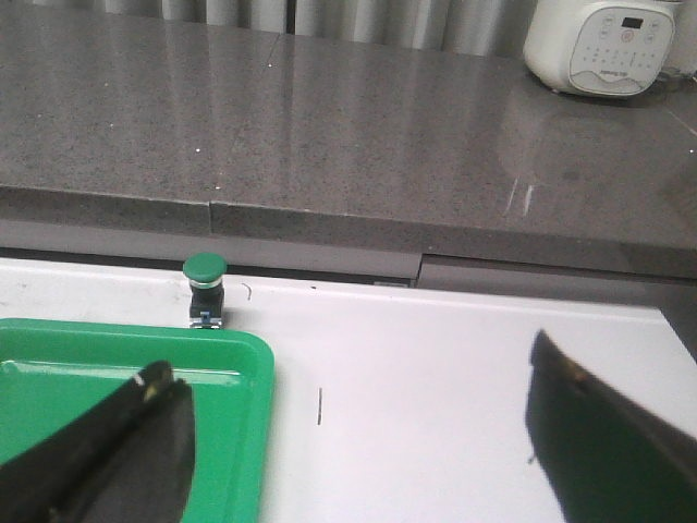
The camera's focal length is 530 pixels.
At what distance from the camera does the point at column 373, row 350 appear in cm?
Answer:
Roughly 52.6 centimeters.
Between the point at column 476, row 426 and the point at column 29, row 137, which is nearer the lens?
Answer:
The closer one is the point at column 476, row 426.
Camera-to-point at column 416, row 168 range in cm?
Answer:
Its depth is about 64.4 centimeters.
